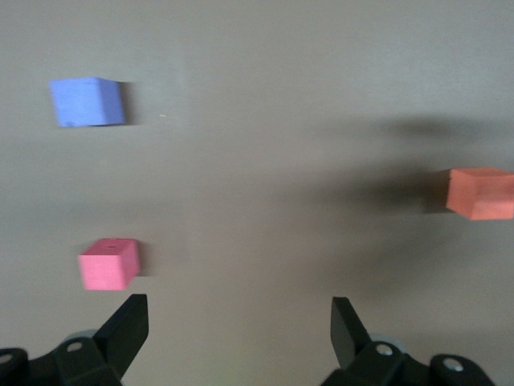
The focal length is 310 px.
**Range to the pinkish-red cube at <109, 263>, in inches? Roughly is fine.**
~18 in.

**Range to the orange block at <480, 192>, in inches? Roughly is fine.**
~17 in.

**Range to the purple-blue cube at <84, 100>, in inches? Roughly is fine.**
~16 in.

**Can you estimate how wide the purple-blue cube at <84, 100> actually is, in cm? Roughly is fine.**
~6 cm.

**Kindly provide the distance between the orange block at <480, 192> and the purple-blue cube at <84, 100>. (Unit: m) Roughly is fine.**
~0.54 m.

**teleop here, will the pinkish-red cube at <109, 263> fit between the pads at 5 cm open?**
No.

